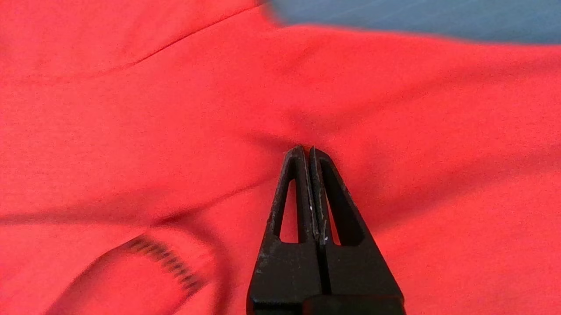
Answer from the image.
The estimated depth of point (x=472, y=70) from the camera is 0.13m.
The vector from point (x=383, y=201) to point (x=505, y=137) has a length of 0.06m.
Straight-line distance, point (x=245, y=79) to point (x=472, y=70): 0.11m.
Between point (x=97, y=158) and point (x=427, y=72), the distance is 0.17m.
